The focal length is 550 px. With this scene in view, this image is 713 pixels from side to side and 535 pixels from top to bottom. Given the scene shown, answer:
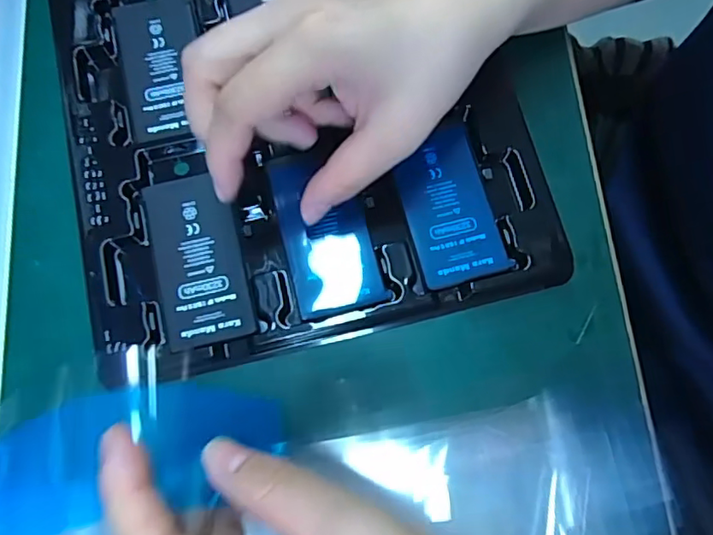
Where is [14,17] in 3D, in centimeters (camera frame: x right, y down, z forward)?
(-18.9, -13.8, 30.7)

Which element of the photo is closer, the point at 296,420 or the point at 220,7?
the point at 296,420

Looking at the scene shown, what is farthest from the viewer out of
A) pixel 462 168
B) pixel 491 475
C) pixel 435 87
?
pixel 462 168

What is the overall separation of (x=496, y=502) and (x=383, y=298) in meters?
0.11

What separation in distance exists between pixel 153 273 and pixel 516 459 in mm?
195

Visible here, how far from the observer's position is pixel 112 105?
0.29 m

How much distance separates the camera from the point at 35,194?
0.28 m

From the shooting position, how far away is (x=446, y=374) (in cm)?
26.5

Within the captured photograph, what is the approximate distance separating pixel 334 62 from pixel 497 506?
0.672 ft

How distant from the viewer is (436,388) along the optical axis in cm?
26.3

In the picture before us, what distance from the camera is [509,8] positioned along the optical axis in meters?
0.24

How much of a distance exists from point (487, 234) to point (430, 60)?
0.09 m

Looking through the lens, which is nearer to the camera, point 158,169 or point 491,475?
point 491,475

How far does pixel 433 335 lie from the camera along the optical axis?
10.60 inches

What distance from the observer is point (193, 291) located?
26.5 cm

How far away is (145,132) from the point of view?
0.29 meters

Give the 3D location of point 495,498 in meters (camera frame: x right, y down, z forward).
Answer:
(0.064, 0.106, 0.255)

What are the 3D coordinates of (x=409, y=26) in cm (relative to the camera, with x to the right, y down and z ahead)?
(2.0, -9.2, 21.3)

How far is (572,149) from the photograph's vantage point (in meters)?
0.30

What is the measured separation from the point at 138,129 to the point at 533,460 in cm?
25.5

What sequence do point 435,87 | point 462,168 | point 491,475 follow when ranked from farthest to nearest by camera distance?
point 462,168
point 491,475
point 435,87

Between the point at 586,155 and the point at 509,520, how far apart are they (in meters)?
0.19

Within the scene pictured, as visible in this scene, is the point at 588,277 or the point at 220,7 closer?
the point at 588,277
